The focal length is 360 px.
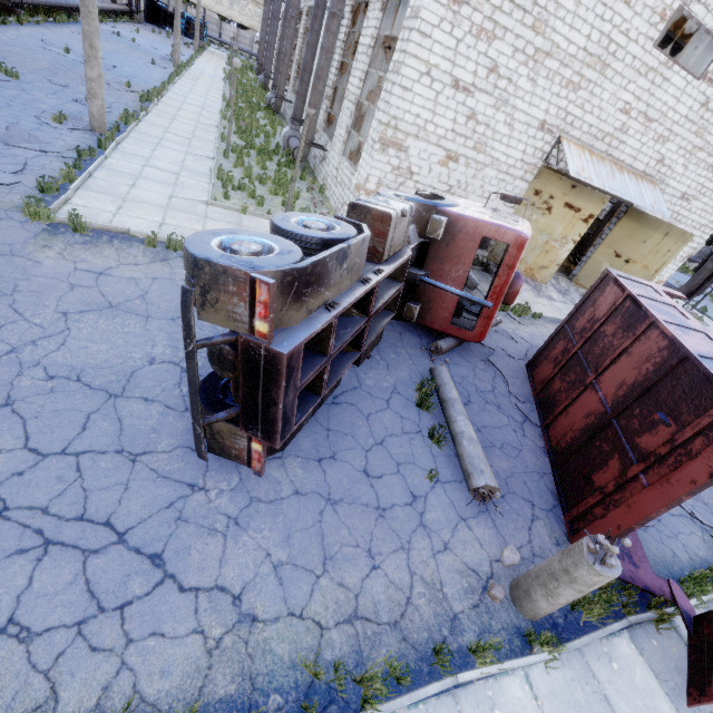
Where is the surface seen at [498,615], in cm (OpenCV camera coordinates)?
(181, 331, 455)

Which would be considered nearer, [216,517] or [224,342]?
[224,342]

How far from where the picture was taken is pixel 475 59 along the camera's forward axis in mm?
10672

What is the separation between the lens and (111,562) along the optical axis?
3.64 m

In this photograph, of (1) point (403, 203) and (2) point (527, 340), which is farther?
(2) point (527, 340)

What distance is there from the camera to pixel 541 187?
13.8m

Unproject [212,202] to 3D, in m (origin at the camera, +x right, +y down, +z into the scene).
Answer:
(-4.47, -4.78, 11.05)

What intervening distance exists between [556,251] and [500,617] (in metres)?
14.5

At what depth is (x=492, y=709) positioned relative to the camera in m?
3.79

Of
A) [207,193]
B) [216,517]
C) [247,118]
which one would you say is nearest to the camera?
[216,517]

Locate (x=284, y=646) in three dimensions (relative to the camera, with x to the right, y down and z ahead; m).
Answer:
(-0.73, 2.93, 3.60)

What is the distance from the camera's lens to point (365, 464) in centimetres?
564

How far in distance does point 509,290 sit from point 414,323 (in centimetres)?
251

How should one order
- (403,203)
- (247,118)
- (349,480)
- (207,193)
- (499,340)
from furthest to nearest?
(247,118), (207,193), (499,340), (403,203), (349,480)

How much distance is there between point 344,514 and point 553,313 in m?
13.1

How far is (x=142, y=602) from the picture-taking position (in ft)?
11.4

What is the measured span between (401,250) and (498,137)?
850 centimetres

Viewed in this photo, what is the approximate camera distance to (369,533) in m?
4.80

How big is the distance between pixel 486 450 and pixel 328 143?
52.3 ft

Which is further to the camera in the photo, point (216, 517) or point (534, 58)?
point (534, 58)

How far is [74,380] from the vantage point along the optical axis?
5031 mm

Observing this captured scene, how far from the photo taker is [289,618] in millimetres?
3783

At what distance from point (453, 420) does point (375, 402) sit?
150 centimetres
